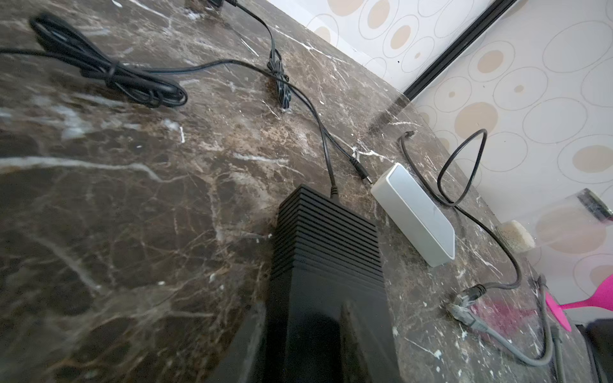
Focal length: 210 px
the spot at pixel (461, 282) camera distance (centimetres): 25.2
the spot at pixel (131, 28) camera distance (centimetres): 15.5
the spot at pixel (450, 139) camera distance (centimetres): 69.4
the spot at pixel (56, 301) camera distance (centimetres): 7.1
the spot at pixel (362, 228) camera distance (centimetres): 14.1
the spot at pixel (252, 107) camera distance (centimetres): 19.1
